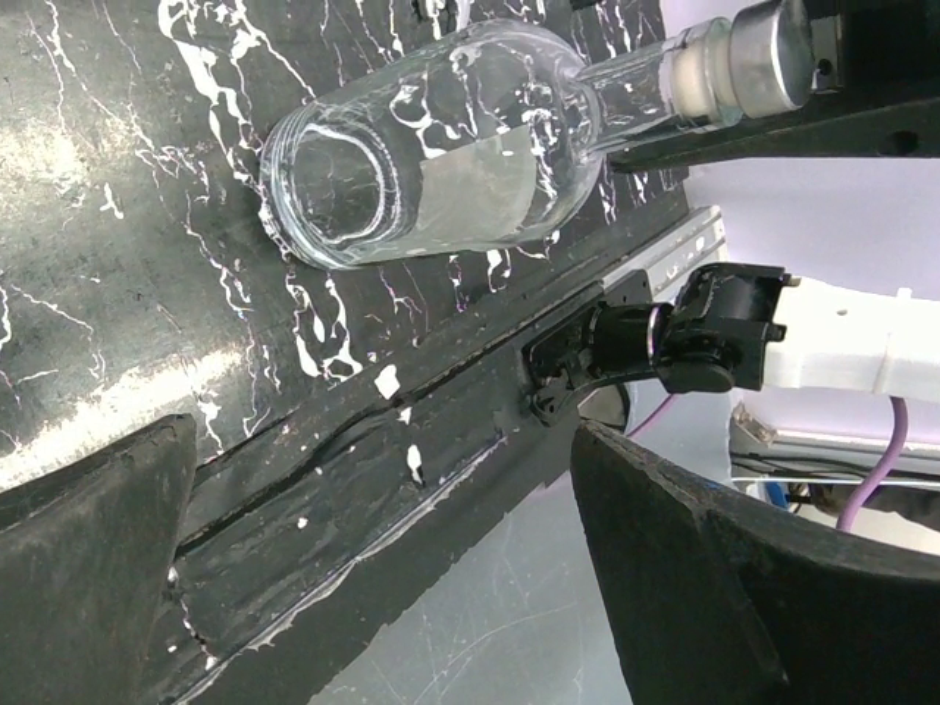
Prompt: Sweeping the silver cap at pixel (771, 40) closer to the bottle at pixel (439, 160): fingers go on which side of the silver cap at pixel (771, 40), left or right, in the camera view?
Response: Right

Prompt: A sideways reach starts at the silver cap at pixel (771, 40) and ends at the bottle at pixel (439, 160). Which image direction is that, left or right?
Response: Left

